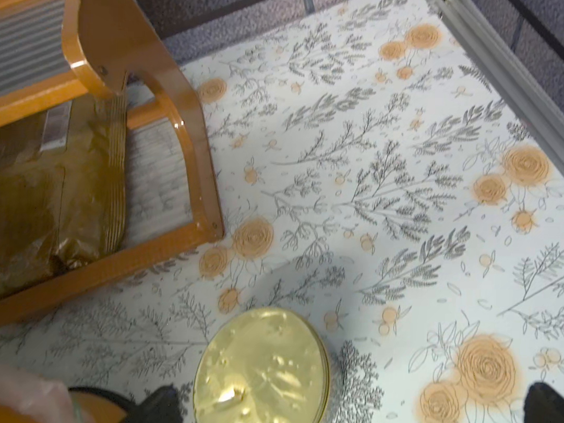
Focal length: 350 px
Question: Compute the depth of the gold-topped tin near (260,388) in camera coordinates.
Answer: 0.219 m

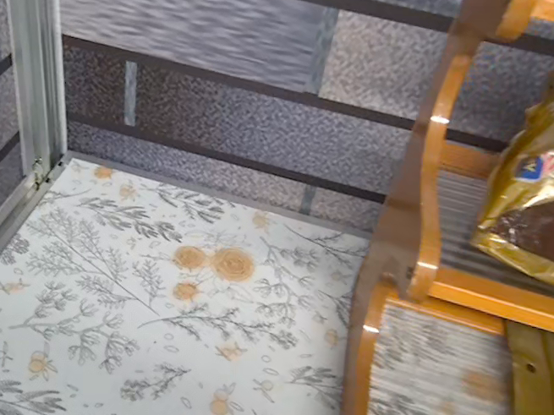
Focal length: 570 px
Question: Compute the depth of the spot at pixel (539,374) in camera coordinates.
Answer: 0.458 m

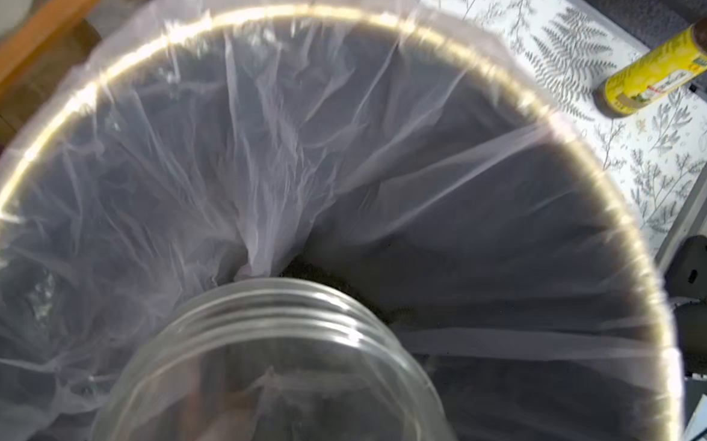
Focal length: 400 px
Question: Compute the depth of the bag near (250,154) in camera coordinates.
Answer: 0.175 m

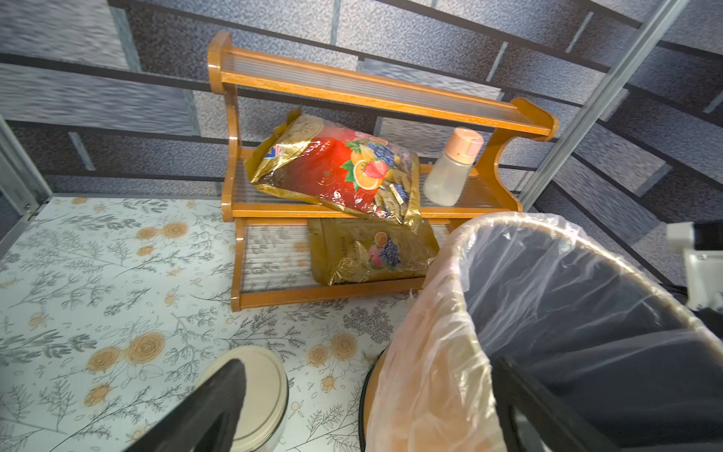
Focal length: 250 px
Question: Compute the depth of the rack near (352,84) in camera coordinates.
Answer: 0.339 m

